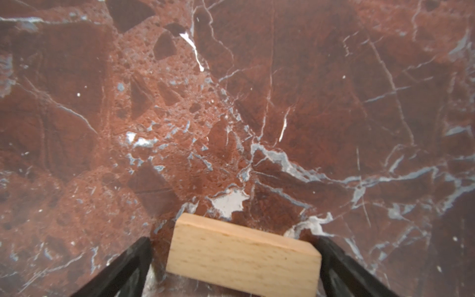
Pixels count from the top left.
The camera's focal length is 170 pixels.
Operator: Which way, and how far, should the hand shift sideways to be centered on the pale natural-wood bar at (241,257)? Answer in cm. Number only. Positive means right.
Robot: 0.6
